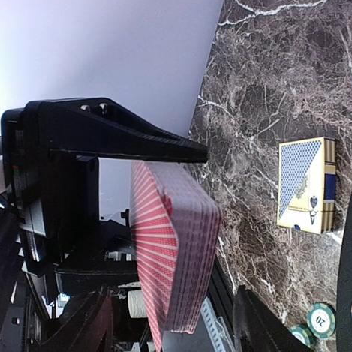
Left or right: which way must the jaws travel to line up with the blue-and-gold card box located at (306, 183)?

right

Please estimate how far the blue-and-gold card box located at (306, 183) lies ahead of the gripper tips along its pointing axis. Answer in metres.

0.138

